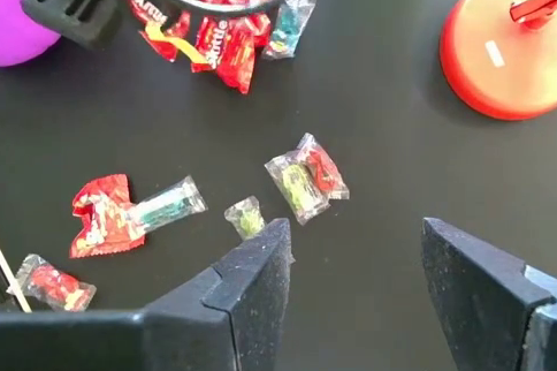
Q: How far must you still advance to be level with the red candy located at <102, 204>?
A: Close to 0.227 m.
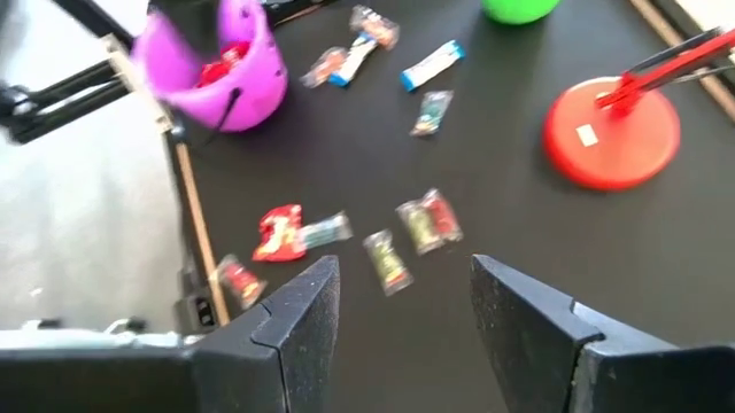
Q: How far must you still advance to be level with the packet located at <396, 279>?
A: Close to 0.316 m.
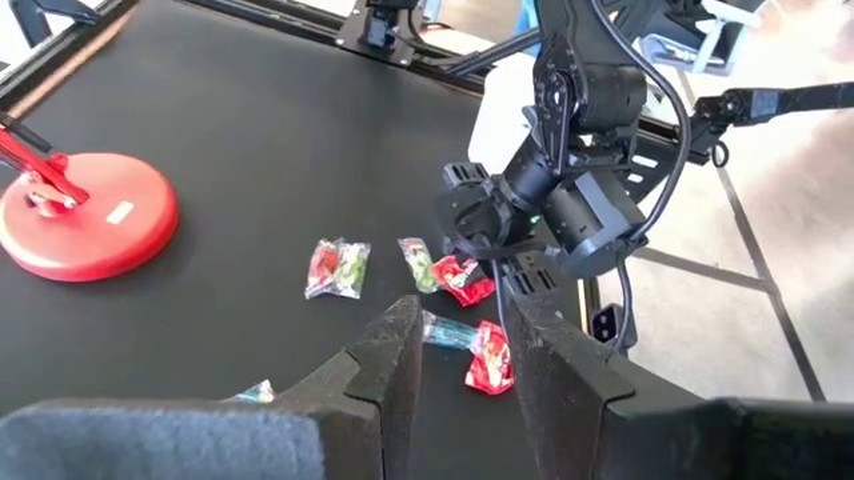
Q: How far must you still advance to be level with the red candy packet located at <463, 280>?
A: Close to 0.349 m.
